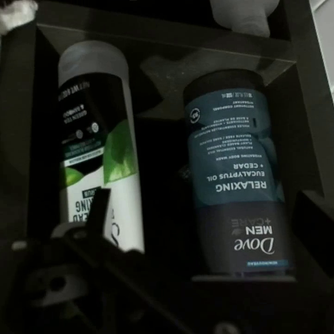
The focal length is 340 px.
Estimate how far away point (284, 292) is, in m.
0.091
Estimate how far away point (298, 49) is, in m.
0.247
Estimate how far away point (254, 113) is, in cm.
23.9
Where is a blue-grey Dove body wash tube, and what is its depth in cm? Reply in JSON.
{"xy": [238, 181], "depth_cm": 22.5}
